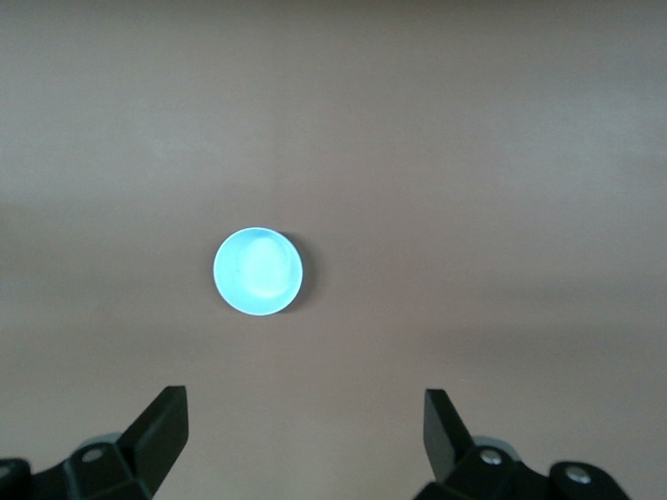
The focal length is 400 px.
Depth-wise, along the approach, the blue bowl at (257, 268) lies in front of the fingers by 41 centimetres.
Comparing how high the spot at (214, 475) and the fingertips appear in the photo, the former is lower.
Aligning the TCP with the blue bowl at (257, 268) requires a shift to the left.
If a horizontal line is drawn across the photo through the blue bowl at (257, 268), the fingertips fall below it.
